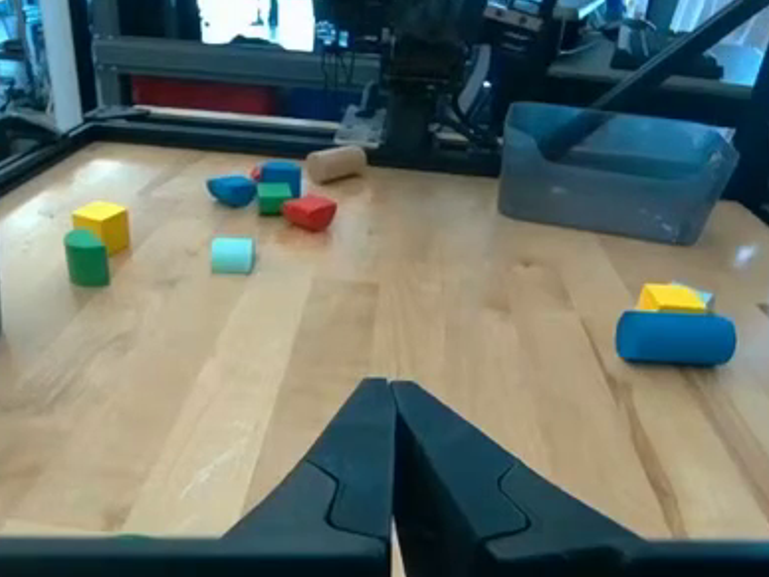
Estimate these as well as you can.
(1) If the yellow block @ (x=664, y=298) were shoved to the left across the picture, would it head toward the middle or the edge?
Solution: The middle.
(2) Which arrow key, right or left, moves a cursor on this image from the yellow block @ (x=664, y=298) toward the yellow cube @ (x=100, y=219)?
Solution: Left.
(3) Is the claim 'the yellow cube @ (x=100, y=219) is not on the left side of the photo' correct?
Solution: No.
